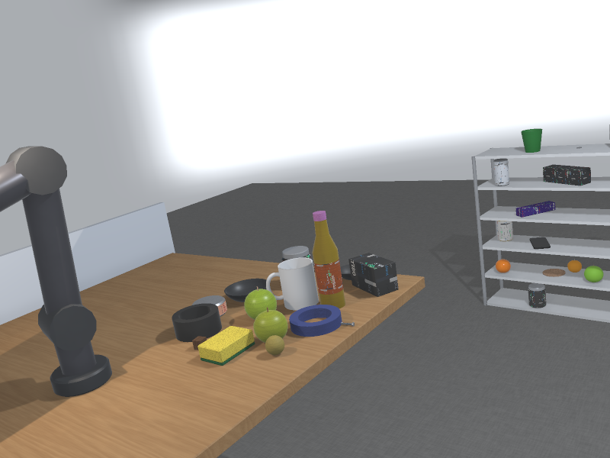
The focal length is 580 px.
Tell me the distance from the viewpoint to the sponge at pixel x=226, y=345. Roughly is fine.
1.2 m

Let me know the depth of the ball at pixel x=274, y=345. Roughly is fine.
1.2 m

Tell me the distance from the viewpoint to the bowl at pixel x=244, y=288. Roughly is fine.
1.6 m

Distance of the mug at pixel x=296, y=283 from the lens? Roughly is fine.
1.4 m

Give the depth of the surface at x=390, y=453 relative to the camera. Roughly is fine.
2.0 m

Is the surface at x=63, y=378 at less than 0.5 m from the camera?
nope

